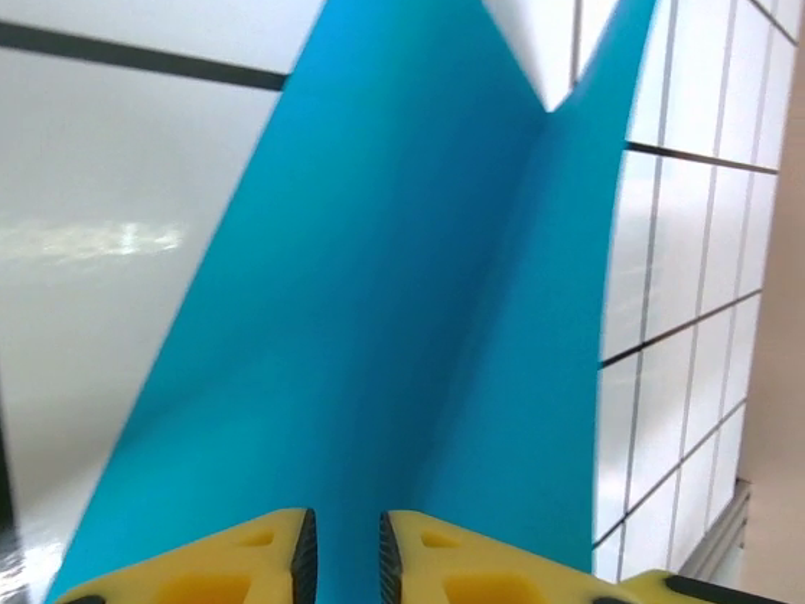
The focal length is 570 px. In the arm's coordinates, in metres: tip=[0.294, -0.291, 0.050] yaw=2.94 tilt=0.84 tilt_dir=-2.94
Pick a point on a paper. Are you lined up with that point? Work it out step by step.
Paper: pixel (430, 312)
Going straight down, the gripper lands at: (210, 464)
Gap right in the picture ≈ 0.074 m
Gap up in the picture ≈ 0.025 m
Picture right, in the arm's axes = (cos(yaw), sin(yaw)) = (cos(2.94), sin(2.94)) = (-0.980, 0.200)
Picture up, in the arm's axes = (-sin(yaw), cos(yaw)) = (-0.200, -0.980)
Move = gap right × picture right + gap up × picture up = 0.074 × (-0.980, 0.200) + 0.025 × (-0.200, -0.980) = (-0.078, -0.010) m
Target = tip + move = (0.294, -0.291) + (-0.078, -0.010) = (0.216, -0.301) m
Length of the move = √((-0.078)² + (-0.010)²) = 0.079 m
Lined up (within 0.02 m)? 0.079 ≥ 0.02, so no
